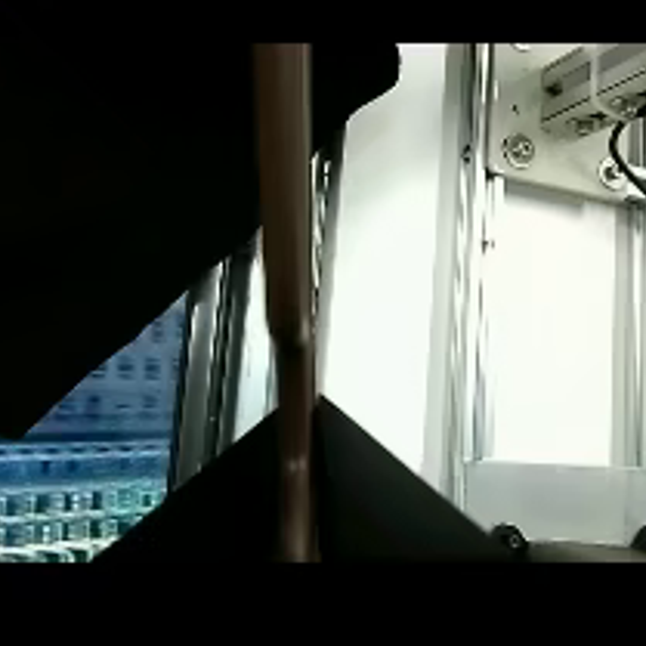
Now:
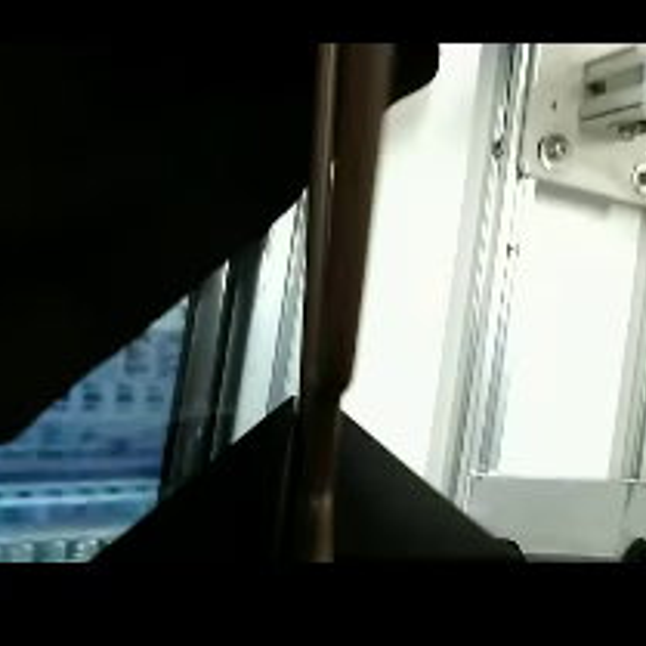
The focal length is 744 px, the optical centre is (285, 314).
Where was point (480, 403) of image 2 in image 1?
[468, 396]
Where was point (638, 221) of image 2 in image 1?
[613, 217]
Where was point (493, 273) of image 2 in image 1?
[471, 268]
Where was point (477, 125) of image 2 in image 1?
[444, 132]
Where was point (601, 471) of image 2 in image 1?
[602, 458]
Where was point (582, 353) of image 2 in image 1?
[570, 345]
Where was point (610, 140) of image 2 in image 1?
[572, 138]
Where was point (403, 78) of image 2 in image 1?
[368, 91]
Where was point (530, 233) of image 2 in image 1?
[505, 231]
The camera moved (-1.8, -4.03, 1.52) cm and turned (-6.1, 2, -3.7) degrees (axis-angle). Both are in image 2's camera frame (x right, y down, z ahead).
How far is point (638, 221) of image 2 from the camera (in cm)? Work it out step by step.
In image 1: (613, 217)
Lens distortion: small
With the camera's turn undone = (613, 217) rotated by (6.1, -2, 3.7) degrees = (596, 158)
Parallax in y = 158 − 221 = -63 px
Pixels from centre = 158 − 314 = -156 px
Depth = (focal length × move down − pixels from centre × move ahead) ÷ parallax = (744 × (-4.03) − (-156) × 1.52) ÷ (-63) = (-2998.32 − (-237.12)) ÷ (-63) = -2761.2 ÷ (-63) = 43.8 cm
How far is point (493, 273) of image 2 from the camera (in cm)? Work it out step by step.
In image 1: (471, 268)
Lens distortion: small
With the camera's turn undone = (471, 268) rotated by (6.1, -2, 3.7) degrees = (451, 200)
Parallax in y = 200 − 273 = -73 px
Pixels from centre = 200 − 314 = -114 px
Depth = (focal length × move down − pixels from centre × move ahead) ÷ parallax = (744 × (-4.03) − (-114) × 1.52) ÷ (-73) = (-2998.32 − (-173.28)) ÷ (-73) = -2825.04 ÷ (-73) = 38.7 cm
